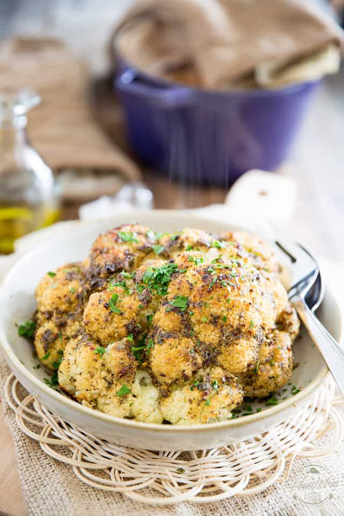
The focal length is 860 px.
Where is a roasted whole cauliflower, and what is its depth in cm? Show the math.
Position in the image: (167, 325)
Opposite edges: (36, 327), (298, 323)
Size in the image = √((298 - 36)² + (327 - 323)²) = 262 px
Physical size ≈ 19.5 cm
Distance from the camera = focal length × physical size / size in the image = 860 × 19.5 / 262 = 64.0 cm
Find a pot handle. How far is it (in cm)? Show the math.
Position in the image: (152, 90)
Opposite edges: (115, 79), (190, 101)
Size in the image = √((190 - 115)² + (101 - 79)²) = 78 px
Physical size ≈ 8.8 cm
Distance from the camera = focal length × physical size / size in the image = 860 × 8.8 / 78 = 97.0 cm
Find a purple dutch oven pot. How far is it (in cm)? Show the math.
Position in the image: (209, 126)
Opposite edges: (127, 121), (294, 132)
Size in the image = √((294 - 127)² + (132 - 121)²) = 167 px
Physical size ≈ 19.9 cm
Distance from the camera = focal length × physical size / size in the image = 860 × 19.9 / 167 = 102.5 cm
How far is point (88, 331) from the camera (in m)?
0.643
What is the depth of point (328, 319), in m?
0.690
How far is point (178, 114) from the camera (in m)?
0.994
